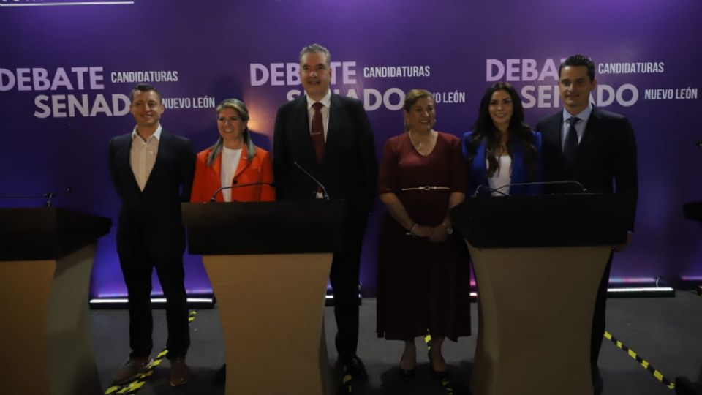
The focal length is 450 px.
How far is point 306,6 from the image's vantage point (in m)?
3.52

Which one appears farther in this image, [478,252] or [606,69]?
[606,69]

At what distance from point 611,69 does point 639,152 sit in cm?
72

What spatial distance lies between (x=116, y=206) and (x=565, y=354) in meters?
3.45

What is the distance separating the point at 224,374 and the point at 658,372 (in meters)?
2.40

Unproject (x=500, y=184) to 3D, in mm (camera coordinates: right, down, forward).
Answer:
(739, -63, 2244)

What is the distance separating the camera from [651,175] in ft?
12.2

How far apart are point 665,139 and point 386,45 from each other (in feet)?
7.81

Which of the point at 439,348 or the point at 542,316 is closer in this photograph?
the point at 542,316

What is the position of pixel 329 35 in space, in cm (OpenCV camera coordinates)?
(-17, -127, 355)

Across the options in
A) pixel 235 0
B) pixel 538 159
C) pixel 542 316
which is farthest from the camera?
pixel 235 0

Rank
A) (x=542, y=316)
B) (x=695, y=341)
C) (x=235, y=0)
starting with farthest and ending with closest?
(x=235, y=0) > (x=695, y=341) > (x=542, y=316)

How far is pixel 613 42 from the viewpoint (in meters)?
3.57

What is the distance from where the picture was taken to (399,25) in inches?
139

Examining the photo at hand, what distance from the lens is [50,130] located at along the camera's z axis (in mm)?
3662

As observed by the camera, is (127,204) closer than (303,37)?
Yes

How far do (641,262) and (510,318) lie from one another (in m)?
2.77

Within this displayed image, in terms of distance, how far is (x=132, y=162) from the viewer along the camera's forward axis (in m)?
2.47

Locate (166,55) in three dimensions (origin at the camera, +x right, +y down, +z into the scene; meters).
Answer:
(-1.45, -1.12, 3.57)

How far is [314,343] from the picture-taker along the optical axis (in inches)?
70.3

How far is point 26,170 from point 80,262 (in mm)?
2256

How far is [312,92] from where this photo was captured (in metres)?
2.44

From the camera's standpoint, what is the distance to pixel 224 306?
1771 millimetres
